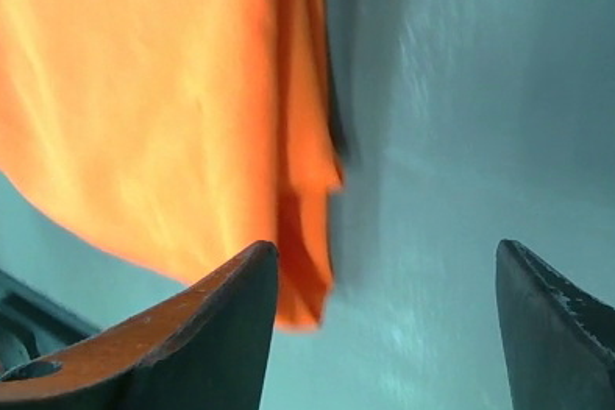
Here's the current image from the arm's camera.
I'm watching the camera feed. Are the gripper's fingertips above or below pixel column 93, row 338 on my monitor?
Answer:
Above.
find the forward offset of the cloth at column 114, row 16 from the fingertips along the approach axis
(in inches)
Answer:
Roughly 3.0 inches.
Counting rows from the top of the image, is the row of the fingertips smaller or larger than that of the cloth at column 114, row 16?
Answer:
Larger.
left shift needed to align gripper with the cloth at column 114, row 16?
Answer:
Yes.
